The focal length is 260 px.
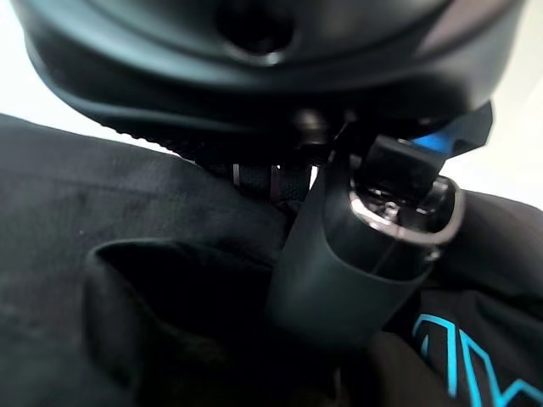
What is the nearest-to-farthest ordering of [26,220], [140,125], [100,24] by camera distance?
[100,24] < [140,125] < [26,220]

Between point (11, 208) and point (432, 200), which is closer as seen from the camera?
point (432, 200)

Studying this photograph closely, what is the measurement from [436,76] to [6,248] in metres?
0.182

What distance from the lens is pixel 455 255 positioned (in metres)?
0.126

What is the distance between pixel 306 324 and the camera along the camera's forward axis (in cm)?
7.8

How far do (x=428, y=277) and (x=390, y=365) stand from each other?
0.056m

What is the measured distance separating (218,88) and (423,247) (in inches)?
2.24

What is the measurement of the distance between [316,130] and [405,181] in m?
0.025

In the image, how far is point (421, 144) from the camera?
0.065 metres

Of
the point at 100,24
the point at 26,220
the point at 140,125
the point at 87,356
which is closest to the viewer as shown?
the point at 100,24

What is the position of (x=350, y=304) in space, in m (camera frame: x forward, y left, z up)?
(0.072, -0.019, -0.025)

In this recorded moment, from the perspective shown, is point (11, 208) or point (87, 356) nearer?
point (87, 356)

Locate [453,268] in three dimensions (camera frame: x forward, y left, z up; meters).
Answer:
(0.123, -0.081, -0.026)

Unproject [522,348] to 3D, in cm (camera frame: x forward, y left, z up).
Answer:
(9.9, -9.3, -5.3)

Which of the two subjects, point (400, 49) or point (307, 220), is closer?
point (400, 49)

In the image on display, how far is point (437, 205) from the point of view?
6.5cm

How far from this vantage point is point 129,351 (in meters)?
0.086

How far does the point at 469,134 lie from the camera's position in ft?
0.220

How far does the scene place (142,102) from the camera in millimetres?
55

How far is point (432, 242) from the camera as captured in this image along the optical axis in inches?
2.38

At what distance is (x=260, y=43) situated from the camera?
0.044 m

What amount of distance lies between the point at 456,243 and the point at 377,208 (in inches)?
3.73

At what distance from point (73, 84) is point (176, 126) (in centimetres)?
2.1
